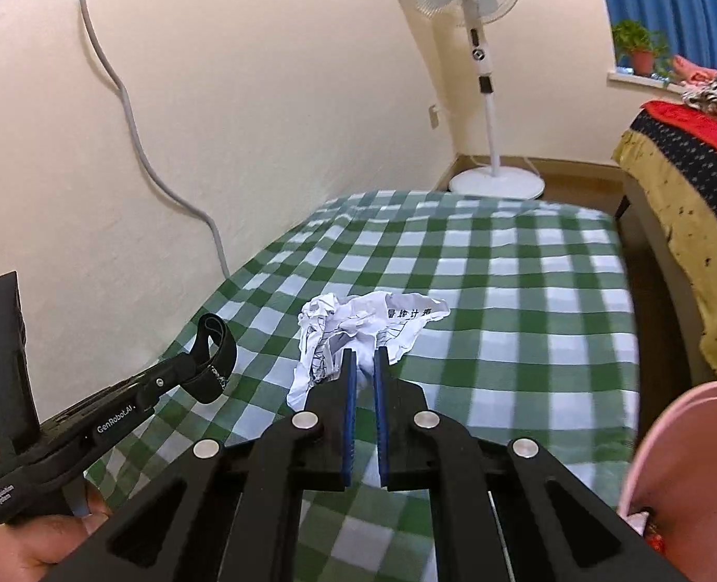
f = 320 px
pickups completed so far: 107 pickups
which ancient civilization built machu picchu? the inca
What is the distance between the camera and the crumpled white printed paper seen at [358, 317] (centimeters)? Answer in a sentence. It's about 13.8 centimeters away.
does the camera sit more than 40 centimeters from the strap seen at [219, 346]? no
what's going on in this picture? a black gripper is held over a green and white checked cloth with a crumpled piece of printed paper on it, with a fan and a bed in the background.
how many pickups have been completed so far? 107 pickups have been completed so far.
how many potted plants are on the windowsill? just one
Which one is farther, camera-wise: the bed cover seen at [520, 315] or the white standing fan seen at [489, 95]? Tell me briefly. The white standing fan, by depth.
